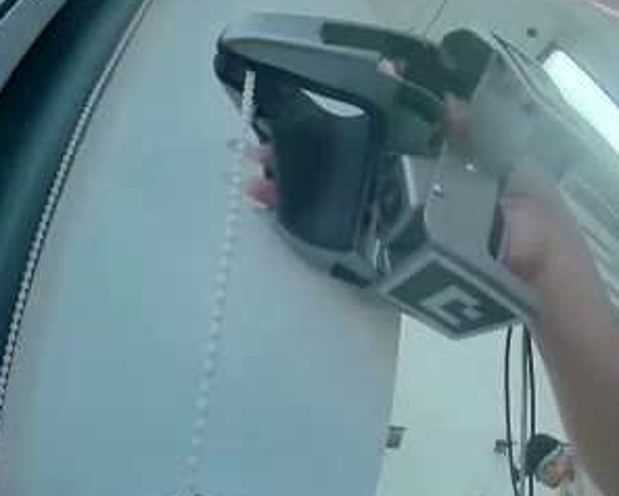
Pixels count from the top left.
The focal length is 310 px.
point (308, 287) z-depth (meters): 0.194
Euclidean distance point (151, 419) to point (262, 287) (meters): 0.098
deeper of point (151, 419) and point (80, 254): point (80, 254)
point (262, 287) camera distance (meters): 0.184
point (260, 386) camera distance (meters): 0.160
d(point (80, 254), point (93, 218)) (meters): 0.025
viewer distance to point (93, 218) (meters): 0.169
